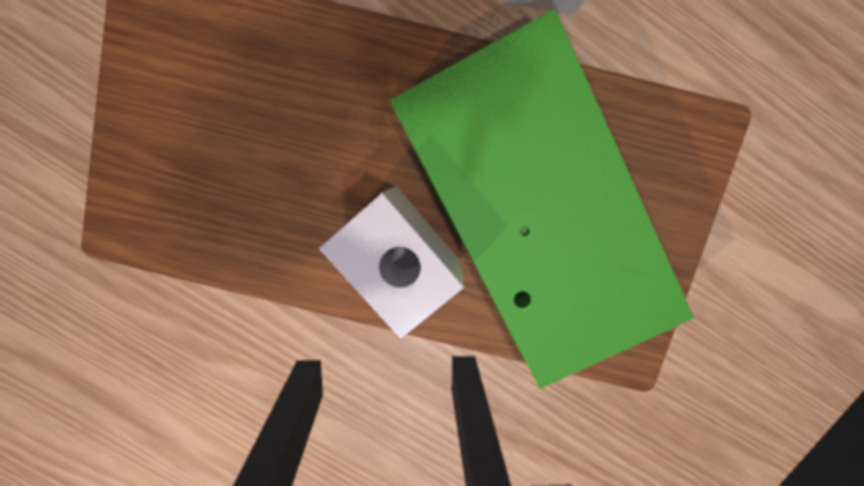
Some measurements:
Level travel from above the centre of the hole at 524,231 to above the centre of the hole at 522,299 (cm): 4.2 cm
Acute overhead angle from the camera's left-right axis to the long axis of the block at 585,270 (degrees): 62°
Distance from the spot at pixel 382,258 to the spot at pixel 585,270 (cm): 12.1 cm
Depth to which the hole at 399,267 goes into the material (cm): 4.5 cm
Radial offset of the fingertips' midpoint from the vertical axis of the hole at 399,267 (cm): 1.4 cm
